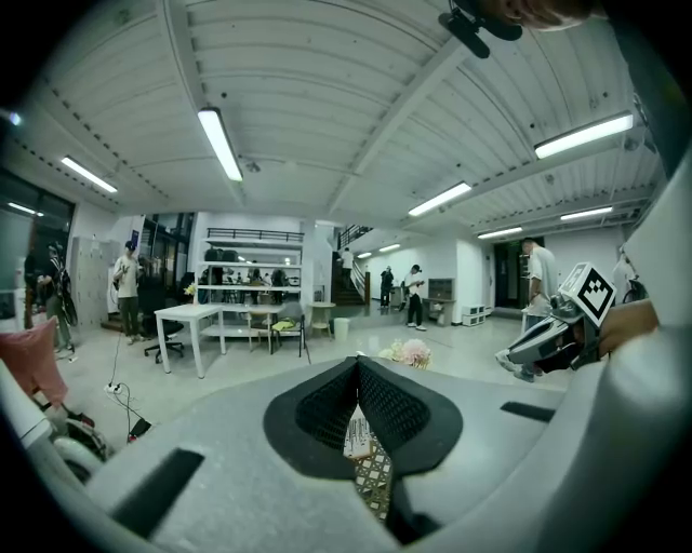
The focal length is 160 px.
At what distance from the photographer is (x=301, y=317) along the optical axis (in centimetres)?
235.6

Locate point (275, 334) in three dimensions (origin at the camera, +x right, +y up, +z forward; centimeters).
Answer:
(-133.8, -98.0, 259.2)

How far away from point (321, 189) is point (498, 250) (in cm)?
631.2

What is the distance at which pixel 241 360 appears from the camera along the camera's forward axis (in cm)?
187.4

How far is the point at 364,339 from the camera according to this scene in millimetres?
3079

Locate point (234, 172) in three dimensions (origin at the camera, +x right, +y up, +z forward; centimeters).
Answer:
(-148.4, 132.6, 157.4)

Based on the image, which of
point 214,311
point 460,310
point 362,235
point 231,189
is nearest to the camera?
point 214,311

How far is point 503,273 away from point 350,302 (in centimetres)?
571.7

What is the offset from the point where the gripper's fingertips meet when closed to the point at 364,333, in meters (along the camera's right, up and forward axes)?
(0.261, -1.165, 3.363)

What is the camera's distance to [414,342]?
1.221ft

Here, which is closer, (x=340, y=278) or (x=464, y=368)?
(x=464, y=368)

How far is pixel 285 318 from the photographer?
97.24 inches

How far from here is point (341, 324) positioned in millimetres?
3028

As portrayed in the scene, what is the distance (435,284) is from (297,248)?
3.789 metres

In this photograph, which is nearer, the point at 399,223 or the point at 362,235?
the point at 399,223

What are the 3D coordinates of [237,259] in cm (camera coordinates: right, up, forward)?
(-212.9, 33.4, 265.2)

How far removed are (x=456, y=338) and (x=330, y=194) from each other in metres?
3.938

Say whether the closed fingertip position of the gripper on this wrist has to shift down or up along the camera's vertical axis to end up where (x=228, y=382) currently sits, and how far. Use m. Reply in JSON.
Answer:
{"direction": "down", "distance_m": 1.090}

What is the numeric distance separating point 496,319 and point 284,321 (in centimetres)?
614.5

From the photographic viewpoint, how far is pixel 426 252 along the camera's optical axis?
4739mm

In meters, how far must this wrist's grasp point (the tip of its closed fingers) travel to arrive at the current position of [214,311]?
2.514

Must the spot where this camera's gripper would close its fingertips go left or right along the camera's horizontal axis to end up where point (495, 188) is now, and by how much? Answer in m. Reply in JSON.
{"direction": "right", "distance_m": 2.316}

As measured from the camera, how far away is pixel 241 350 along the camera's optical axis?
215.6cm

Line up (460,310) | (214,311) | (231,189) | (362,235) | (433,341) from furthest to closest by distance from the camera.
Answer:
(362,235) → (460,310) → (433,341) → (231,189) → (214,311)

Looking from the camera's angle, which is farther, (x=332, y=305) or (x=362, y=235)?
(x=362, y=235)

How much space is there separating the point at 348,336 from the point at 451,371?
1.992 metres

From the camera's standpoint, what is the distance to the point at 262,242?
2.700 metres
